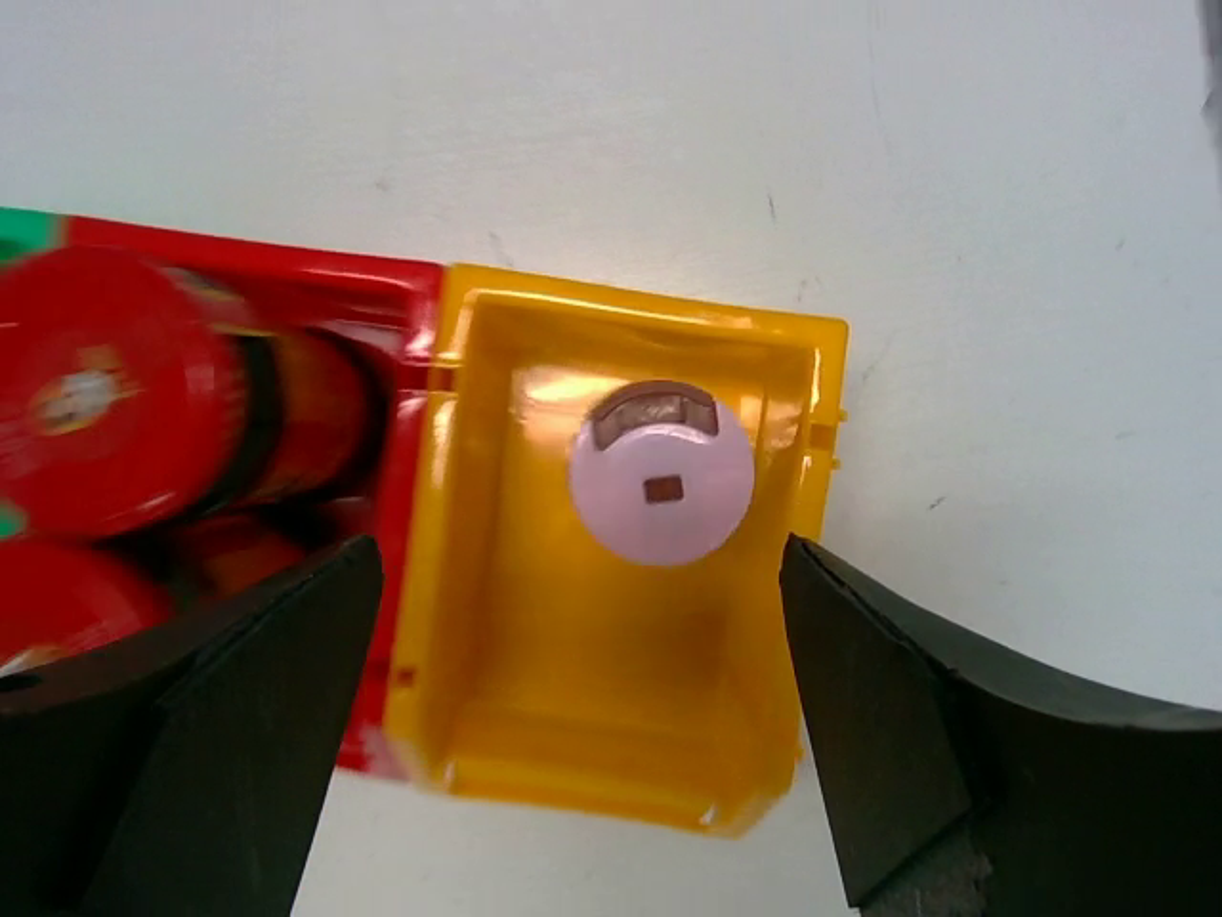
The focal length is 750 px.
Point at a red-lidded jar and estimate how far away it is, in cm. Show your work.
Position in the image: (155, 405)
Edges: (191, 276), (191, 512)
Span in pixels = 512 − 276 = 236 px
True span ≈ 5.5 cm
Distance from the camera = focal length × true span / span in pixels = 750 × 5.5 / 236 = 17.5 cm
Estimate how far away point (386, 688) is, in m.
0.225
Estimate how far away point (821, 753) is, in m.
0.121
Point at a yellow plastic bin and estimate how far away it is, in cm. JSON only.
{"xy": [569, 677], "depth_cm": 29.9}
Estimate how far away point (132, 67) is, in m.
0.307
